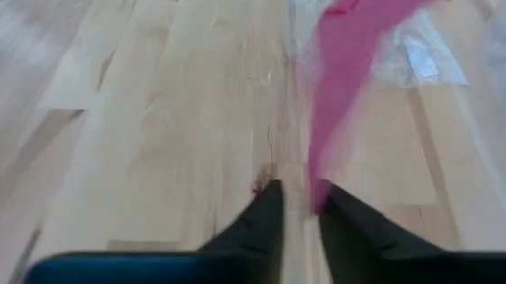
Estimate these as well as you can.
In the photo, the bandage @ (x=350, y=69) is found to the right of the gripper.
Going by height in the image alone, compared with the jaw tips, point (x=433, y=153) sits higher.
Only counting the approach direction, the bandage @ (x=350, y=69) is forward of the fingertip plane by 17.1 cm.
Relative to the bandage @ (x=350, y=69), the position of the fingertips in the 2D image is lower.
